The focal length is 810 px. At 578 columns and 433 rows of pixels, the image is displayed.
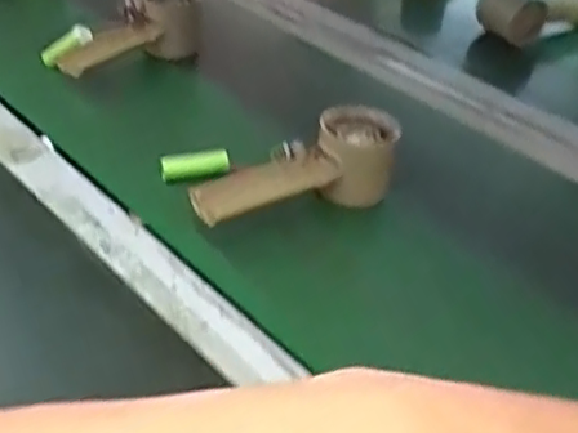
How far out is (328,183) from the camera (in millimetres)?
564

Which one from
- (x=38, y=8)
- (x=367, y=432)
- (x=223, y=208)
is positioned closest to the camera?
(x=367, y=432)

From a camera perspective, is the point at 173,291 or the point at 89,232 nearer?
the point at 173,291

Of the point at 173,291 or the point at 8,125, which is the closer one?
the point at 173,291

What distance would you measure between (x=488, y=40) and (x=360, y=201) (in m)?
0.37

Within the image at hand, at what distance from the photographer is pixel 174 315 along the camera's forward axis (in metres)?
0.47

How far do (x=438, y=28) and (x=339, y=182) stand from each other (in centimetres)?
52.7

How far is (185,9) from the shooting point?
2.450 ft

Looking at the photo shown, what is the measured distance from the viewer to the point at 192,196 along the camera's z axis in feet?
1.76

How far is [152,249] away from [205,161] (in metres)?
0.10

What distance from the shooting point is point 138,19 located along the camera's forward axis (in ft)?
2.42

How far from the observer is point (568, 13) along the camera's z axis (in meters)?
0.88

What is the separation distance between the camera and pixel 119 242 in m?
0.53

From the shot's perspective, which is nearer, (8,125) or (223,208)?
(223,208)

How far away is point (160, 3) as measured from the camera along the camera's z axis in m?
0.80

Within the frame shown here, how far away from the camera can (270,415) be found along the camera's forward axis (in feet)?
0.76

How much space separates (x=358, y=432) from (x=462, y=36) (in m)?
0.89

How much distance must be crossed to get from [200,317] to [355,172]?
0.17 m

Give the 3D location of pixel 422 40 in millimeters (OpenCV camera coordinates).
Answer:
(172, -227, 1038)

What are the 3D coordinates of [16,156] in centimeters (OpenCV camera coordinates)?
(-20.9, -4.6, 61.4)

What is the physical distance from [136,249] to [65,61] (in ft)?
0.85

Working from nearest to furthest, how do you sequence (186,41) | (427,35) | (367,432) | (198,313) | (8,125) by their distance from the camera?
(367,432), (198,313), (8,125), (186,41), (427,35)

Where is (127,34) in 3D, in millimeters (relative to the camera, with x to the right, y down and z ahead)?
(-148, -167, 735)
